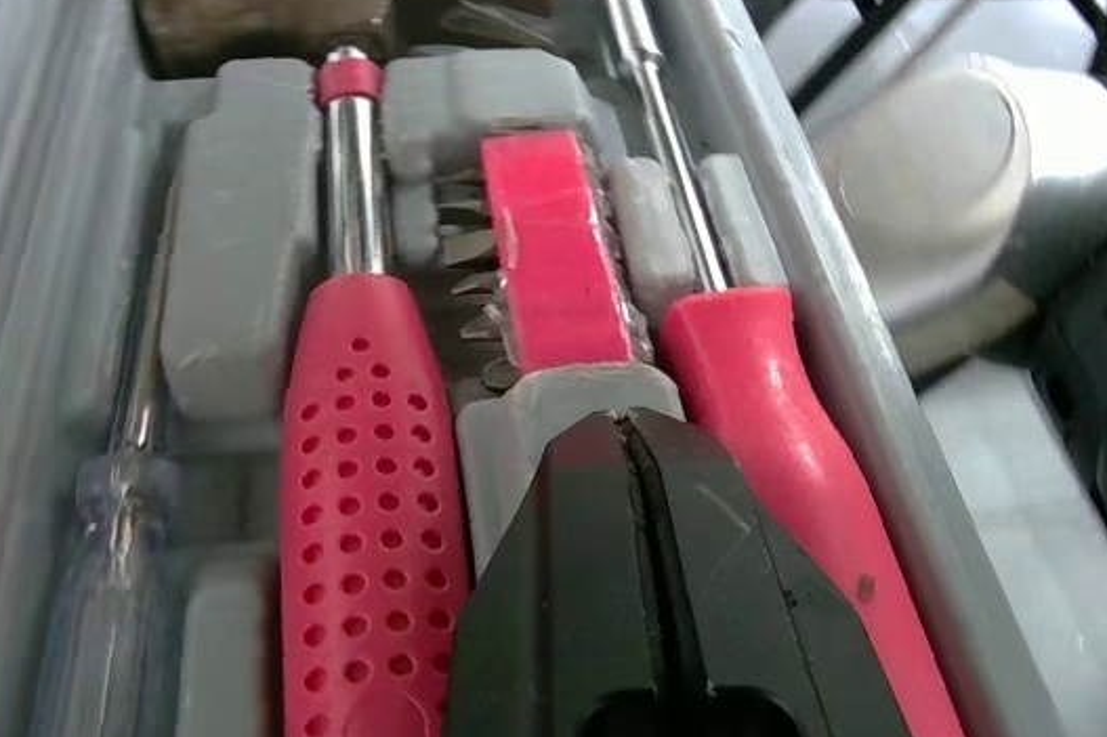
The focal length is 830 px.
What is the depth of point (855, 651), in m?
0.061
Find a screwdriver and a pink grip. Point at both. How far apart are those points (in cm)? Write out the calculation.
Screwdriver: at (732, 349), depth ≈ 11.2 cm
Pink grip: at (370, 507), depth ≈ 9.2 cm
Difference across the image ≈ 4.8 cm
Depth difference = 11.2 − 9.2 = 2.0 cm
Distance = √(difference across the image² + depth difference²) = √(4.8² + 2.0²) = 5.2 cm
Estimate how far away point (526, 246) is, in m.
0.118
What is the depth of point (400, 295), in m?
0.113
